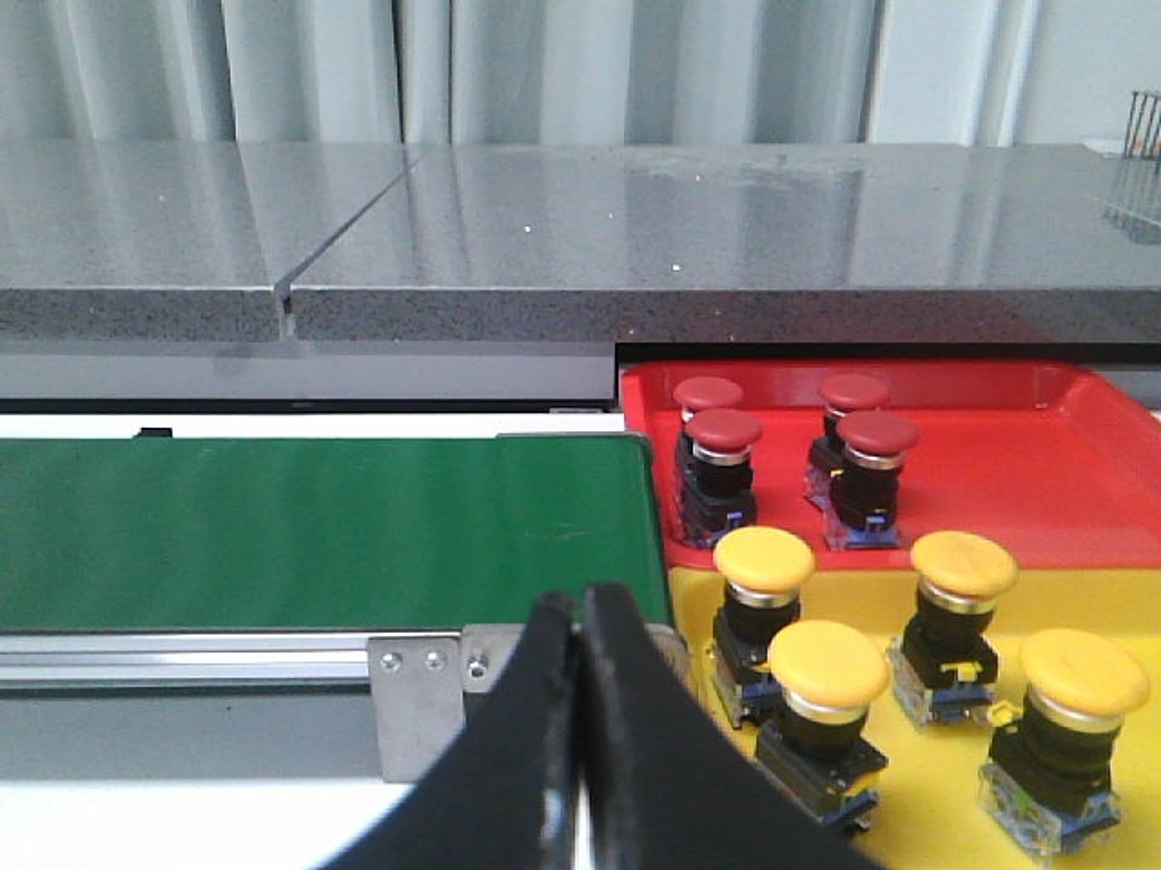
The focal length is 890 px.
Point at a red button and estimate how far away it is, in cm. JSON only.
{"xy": [722, 430], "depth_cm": 44.2}
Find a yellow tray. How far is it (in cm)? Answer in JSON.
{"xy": [933, 823], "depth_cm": 32.6}
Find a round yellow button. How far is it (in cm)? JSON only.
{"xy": [1078, 669], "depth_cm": 29.1}
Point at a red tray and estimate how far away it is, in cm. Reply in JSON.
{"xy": [1034, 457], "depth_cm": 57.1}
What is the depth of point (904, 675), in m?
0.373
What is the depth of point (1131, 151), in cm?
107.9
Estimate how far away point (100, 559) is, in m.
0.357
